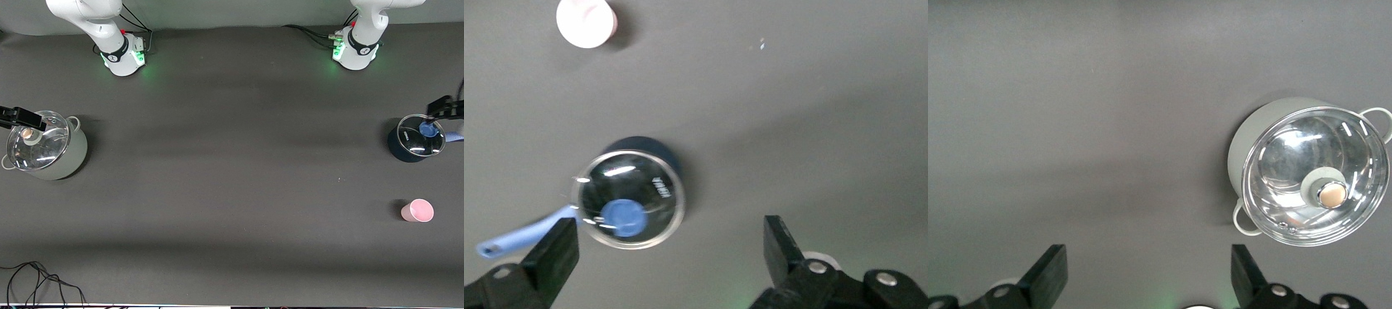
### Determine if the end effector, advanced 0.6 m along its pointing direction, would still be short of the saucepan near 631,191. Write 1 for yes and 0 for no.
0

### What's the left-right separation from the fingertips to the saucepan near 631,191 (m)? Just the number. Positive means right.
-0.084

